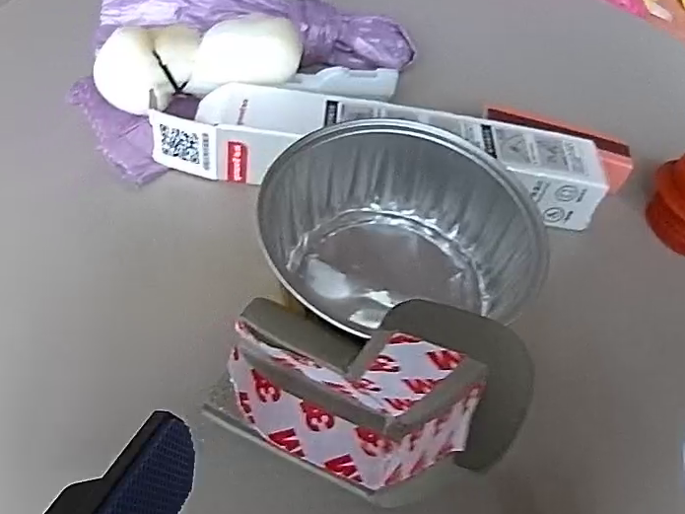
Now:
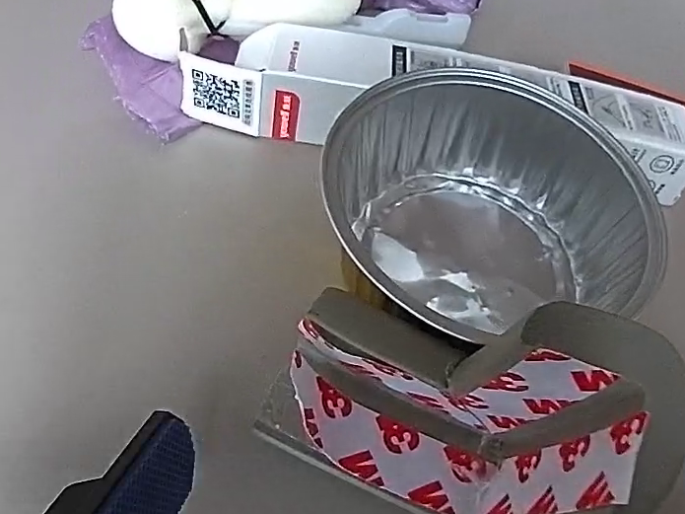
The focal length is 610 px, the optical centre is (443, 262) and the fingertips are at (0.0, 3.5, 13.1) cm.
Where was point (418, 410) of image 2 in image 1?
[334, 397]
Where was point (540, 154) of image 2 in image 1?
[451, 189]
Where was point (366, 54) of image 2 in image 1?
[303, 109]
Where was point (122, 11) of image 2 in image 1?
[101, 73]
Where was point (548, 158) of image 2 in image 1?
[458, 193]
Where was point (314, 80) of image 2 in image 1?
[259, 132]
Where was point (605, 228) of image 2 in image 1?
[505, 250]
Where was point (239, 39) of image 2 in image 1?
[198, 97]
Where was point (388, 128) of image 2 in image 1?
[318, 171]
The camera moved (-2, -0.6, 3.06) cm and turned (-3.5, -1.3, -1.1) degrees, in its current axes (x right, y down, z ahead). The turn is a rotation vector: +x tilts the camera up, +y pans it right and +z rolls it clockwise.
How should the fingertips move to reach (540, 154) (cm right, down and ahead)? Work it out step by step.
Same point in image 1: (451, 189)
Lens distortion: small
With the camera's turn undone = (451, 189) rotated by (3.5, 1.3, 1.1) degrees = (467, 151)
Shift in x = 467 - 540 = -73 px
Pixels from centre = 467 - 443 = 24 px
Depth = (focal length · move right - pixels from centre · move ahead) / shift = (610 · (-2) - 24 · 3.06) / (-73) = (-1220 - 73.44) / (-73) = -1293.44 / (-73) = 17.7 cm
Right of the camera = (x - centre x) · depth / focal length = (540 - 443) · 17.7 / 610 = 2.8 cm
Down from the camera = (y - centre y) · depth / focal length = (154 - 262) · 17.7 / 610 = -3.1 cm
From the fingertips = (right, down, depth) - fingertips = (2.8, -3.1, 17.7) - (0.0, 3.5, 13.1) = (2.8, -6.6, 4.6) cm
Between the fingers? no
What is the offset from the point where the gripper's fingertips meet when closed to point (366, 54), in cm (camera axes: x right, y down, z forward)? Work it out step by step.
Same point in image 1: (303, 109)
Lens distortion: too large to triangulate
Estimated depth ≈ 16.5 cm
Right of the camera ≈ -2.2 cm
Down from the camera ≈ -5.9 cm
From the fingertips = (right, down, depth) - fingertips = (-2.2, -5.9, 16.5) - (0.0, 3.5, 13.1) = (-2.2, -9.4, 3.4) cm
Between the fingers? no
